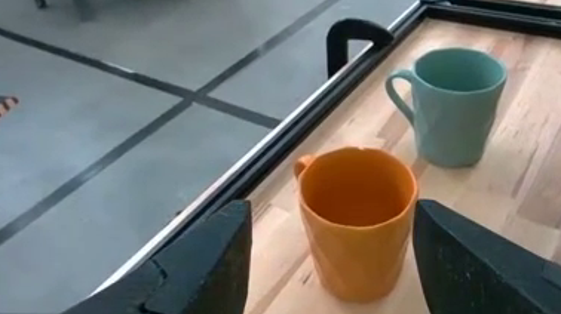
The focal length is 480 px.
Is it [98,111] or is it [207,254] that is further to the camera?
[98,111]

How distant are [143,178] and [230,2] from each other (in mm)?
1844

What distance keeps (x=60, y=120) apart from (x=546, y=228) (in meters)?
2.36

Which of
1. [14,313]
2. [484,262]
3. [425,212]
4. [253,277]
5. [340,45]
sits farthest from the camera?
[14,313]

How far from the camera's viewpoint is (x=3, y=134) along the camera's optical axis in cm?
233.7

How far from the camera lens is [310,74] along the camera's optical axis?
244.0 cm

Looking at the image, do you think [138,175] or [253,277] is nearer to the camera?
[253,277]

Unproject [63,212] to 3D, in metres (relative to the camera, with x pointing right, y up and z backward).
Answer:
(-0.821, -0.209, -1.848)

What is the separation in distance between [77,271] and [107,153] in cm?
64.2

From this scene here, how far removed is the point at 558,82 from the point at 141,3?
338.7 cm

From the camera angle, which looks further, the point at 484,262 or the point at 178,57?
the point at 178,57

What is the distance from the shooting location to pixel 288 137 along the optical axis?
546 millimetres

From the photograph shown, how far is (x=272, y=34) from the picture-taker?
2.86 m

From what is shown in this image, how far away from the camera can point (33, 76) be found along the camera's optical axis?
2.77 metres

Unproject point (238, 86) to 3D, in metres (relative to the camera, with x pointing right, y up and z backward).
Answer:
(-0.211, 0.357, -2.428)

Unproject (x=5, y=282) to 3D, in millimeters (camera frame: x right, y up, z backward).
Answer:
(-903, -411, -1614)

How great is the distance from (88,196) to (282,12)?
1.80 meters

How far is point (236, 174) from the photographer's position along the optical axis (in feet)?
1.64

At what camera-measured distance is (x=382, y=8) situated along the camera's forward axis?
9.816 ft

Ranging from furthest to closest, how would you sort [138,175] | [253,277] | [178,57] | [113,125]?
[178,57]
[113,125]
[138,175]
[253,277]

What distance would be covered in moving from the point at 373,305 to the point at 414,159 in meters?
0.19

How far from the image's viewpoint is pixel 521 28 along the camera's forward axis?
2.316ft

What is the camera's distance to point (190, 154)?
203.5 cm
